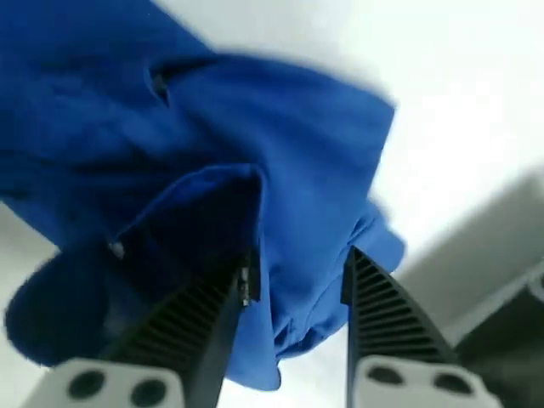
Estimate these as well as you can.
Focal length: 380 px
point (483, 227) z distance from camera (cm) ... 17.9
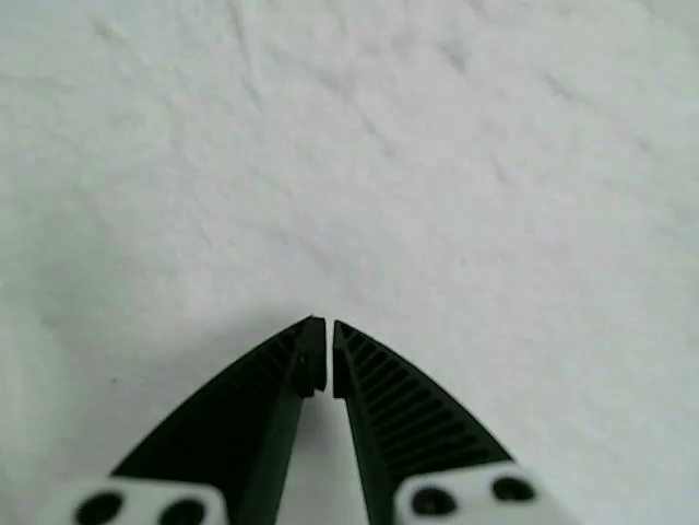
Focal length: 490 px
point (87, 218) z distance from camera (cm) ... 16.1
